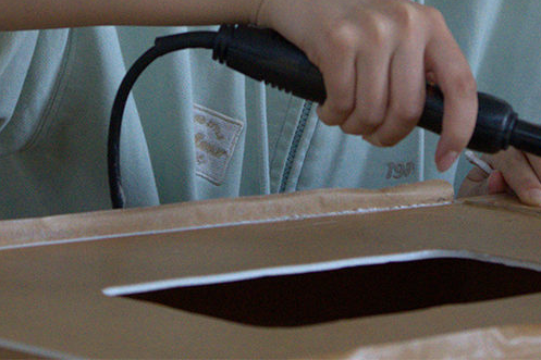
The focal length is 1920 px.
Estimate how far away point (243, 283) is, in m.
0.917
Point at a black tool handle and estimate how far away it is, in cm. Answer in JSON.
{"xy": [309, 84], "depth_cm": 96.4}
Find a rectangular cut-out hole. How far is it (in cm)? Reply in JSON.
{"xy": [354, 288], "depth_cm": 96.1}
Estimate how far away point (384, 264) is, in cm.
95.4
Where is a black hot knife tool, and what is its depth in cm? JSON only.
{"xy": [491, 123], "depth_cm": 98.1}
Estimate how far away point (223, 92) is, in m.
1.346
